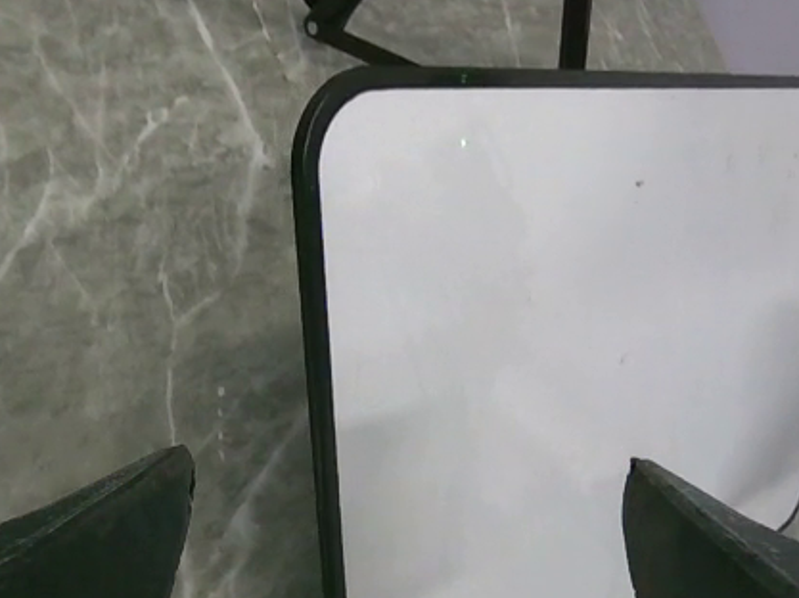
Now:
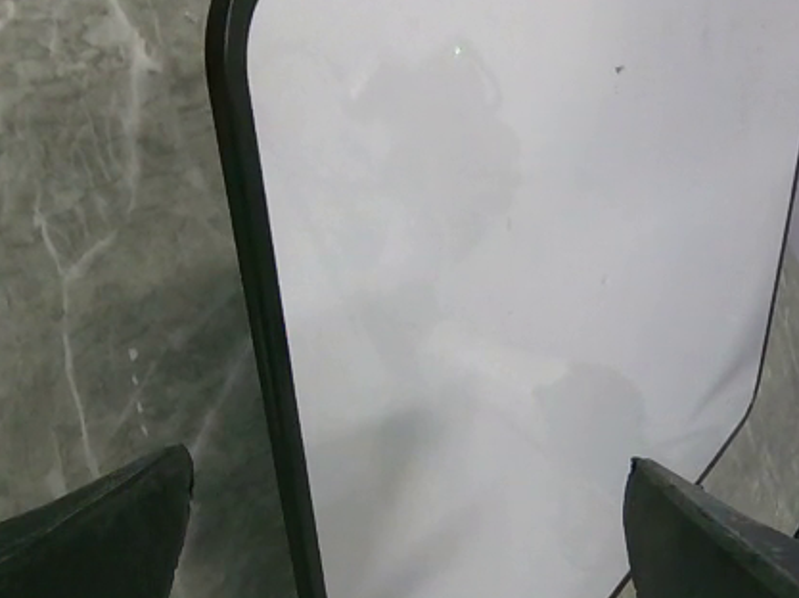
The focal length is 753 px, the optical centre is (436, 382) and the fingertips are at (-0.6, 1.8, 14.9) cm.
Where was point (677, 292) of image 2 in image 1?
[703, 381]
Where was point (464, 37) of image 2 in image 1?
[497, 153]
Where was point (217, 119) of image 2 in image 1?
[295, 204]
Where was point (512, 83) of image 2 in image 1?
[537, 190]
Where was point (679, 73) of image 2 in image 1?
[702, 191]
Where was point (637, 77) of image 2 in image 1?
[658, 192]
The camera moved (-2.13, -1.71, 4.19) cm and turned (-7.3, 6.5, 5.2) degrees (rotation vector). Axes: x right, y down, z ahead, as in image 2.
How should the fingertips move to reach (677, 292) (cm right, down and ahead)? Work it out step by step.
In image 1: (703, 381)
Lens distortion: small
Without the rotation = (703, 381) rotated by (7.3, -6.5, -5.2) degrees = (607, 266)
Parallax in x = 607 - 677 = -70 px
Pixels from centre = 607 - 436 = 171 px
Depth = (focal length * move right - pixels from centre * move ahead) / parallax = (753 * (-2.13) - 171 * 4.19) / (-70) = (-1603.89 - 716.49) / (-70) = -2320.38 / (-70) = 33.1 cm
Right of the camera = (x - centre x) * depth / focal length = (677 - 436) * 33.1 / 753 = 10.6 cm
Down from the camera = (y - centre y) * depth / focal length = (292 - 382) * 33.1 / 753 = -4.0 cm
From the fingertips = (right, down, depth) - fingertips = (10.6, -4.0, 33.1) - (-0.6, 1.8, 14.9) = (11.2, -5.8, 18.2) cm
Would the fingertips close on that exact spot? no
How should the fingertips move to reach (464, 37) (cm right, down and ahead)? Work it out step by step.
In image 1: (497, 153)
Lens distortion: small
Without the rotation = (497, 153) rotated by (7.3, -6.5, -5.2) degrees = (386, 43)
Parallax in x = 386 - 464 = -78 px
Pixels from centre = 386 - 436 = -50 px
Depth = (focal length * move right - pixels from centre * move ahead) / parallax = (753 * (-2.13) - (-50) * 4.19) / (-78) = (-1603.89 - (-209.5)) / (-78) = -1394.39 / (-78) = 17.9 cm
Right of the camera = (x - centre x) * depth / focal length = (464 - 436) * 17.9 / 753 = 0.7 cm
Down from the camera = (y - centre y) * depth / focal length = (37 - 382) * 17.9 / 753 = -8.2 cm
From the fingertips = (right, down, depth) - fingertips = (0.7, -8.2, 17.9) - (-0.6, 1.8, 14.9) = (1.3, -10.0, 3.0) cm
Would the fingertips close on that exact spot? no
